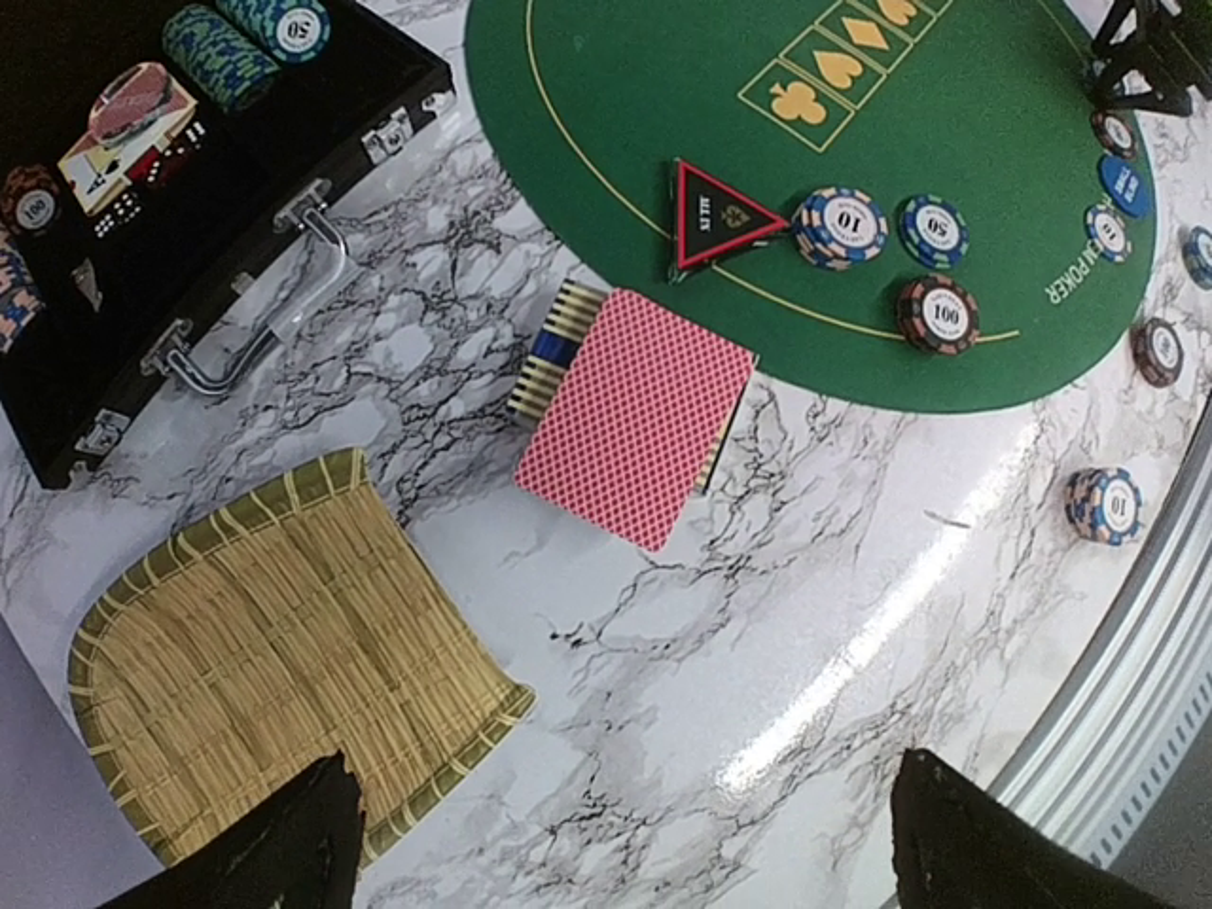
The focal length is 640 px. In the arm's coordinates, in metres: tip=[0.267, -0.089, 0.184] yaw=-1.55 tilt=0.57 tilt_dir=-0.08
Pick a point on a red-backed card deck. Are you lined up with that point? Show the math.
Red-backed card deck: pixel (654, 383)
Going straight down, the gripper lands at: (600, 645)
Offset right in the picture ≈ 0.022 m
Offset up in the picture ≈ 0.106 m
Picture right, in the arm's axes = (cos(yaw), sin(yaw)) = (cos(-1.55), sin(-1.55)) = (0.021, -1.000)
Picture up, in the arm's axes = (-sin(yaw), cos(yaw)) = (1.000, 0.021)
Move = offset right × picture right + offset up × picture up = 0.022 × (0.021, -1.000) + 0.106 × (1.000, 0.021) = (0.106, -0.020) m
Goal = tip + move = (0.267, -0.089) + (0.106, -0.020) = (0.373, -0.109) m
Distance to move = √(0.106² + (-0.020)²) = 0.108 m
Lined up (within 0.02 m)? 0.108 ≥ 0.02, so no
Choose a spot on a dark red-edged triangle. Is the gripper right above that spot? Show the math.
Dark red-edged triangle: pixel (716, 218)
Going straight down, the gripper lands at: (600, 645)
Offset right in the picture ≈ 0.058 m
Offset up in the picture ≈ 0.193 m
Picture right, in the arm's axes = (cos(yaw), sin(yaw)) = (cos(-1.55), sin(-1.55)) = (0.021, -1.000)
Picture up, in the arm's axes = (-sin(yaw), cos(yaw)) = (1.000, 0.021)
Move = offset right × picture right + offset up × picture up = 0.058 × (0.021, -1.000) + 0.193 × (1.000, 0.021) = (0.194, -0.054) m
Goal = tip + move = (0.267, -0.089) + (0.194, -0.054) = (0.461, -0.143) m
Distance to move = √(0.194² + (-0.054)²) = 0.201 m
Lined up (within 0.02 m)? 0.201 ≥ 0.02, so no
